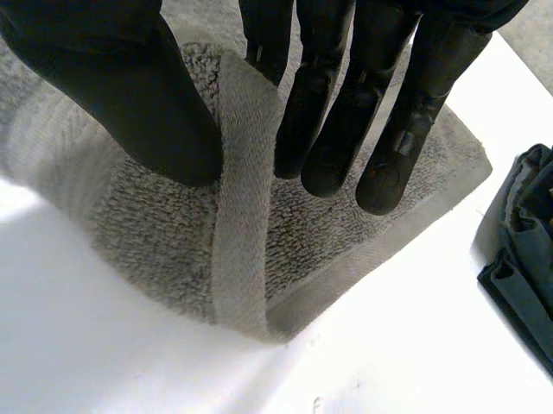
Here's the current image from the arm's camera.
Give me the range from the camera to the point at (464, 174).
(a) 499 mm (b) 281 mm (c) 158 mm (d) 887 mm
b
camera distance: the point at (360, 103) less than the point at (528, 205)?
(a) No (b) Yes
b
How much distance separates the camera from the point at (22, 255)?
(a) 15 mm (b) 122 mm (c) 61 mm (d) 30 mm
b
Hey, which is nearer the camera, the point at (346, 342) or the point at (65, 277)?
(a) the point at (65, 277) (b) the point at (346, 342)
a
Find the depth of the point at (23, 84).
(a) 344 mm (b) 217 mm (c) 137 mm
c
What's the distance between the point at (65, 277) and the point at (464, 174)?
(a) 287 mm (b) 427 mm
a
